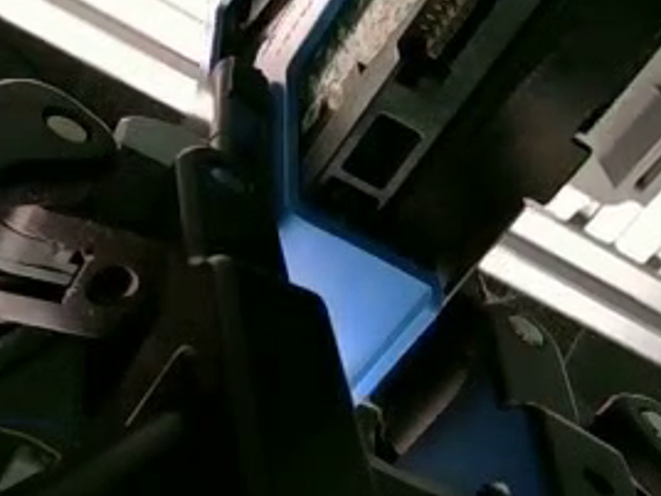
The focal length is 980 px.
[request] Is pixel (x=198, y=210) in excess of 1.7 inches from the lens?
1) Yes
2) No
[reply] 1
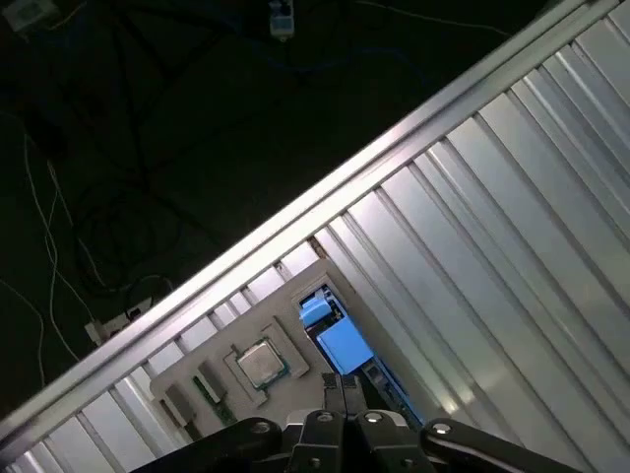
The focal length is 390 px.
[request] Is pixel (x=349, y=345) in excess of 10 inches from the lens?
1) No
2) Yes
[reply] 1
